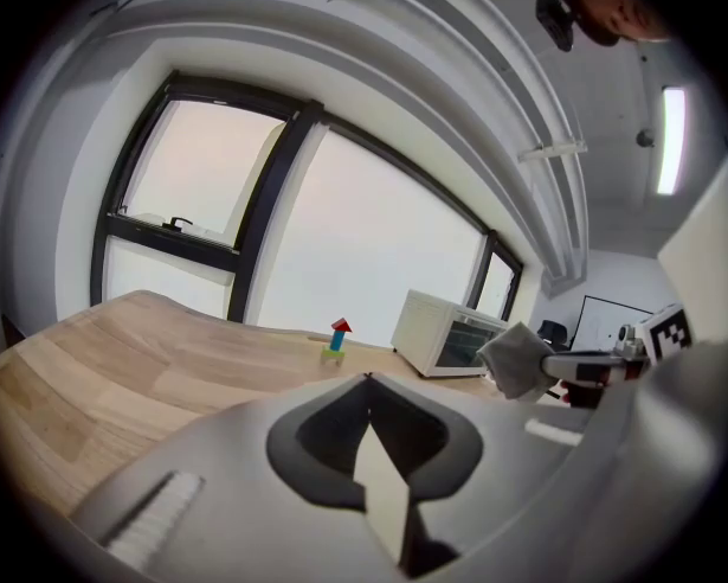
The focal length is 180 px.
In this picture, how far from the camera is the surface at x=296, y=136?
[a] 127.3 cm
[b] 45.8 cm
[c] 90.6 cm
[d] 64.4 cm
[d]
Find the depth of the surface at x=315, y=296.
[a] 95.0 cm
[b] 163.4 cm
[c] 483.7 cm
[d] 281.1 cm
[a]
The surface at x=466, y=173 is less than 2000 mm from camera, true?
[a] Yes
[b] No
[a]
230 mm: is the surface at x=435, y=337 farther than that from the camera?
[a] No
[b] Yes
[b]
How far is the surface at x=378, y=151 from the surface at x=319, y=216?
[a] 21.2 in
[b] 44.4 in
[a]
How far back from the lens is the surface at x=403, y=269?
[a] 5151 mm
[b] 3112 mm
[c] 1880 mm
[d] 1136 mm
[d]
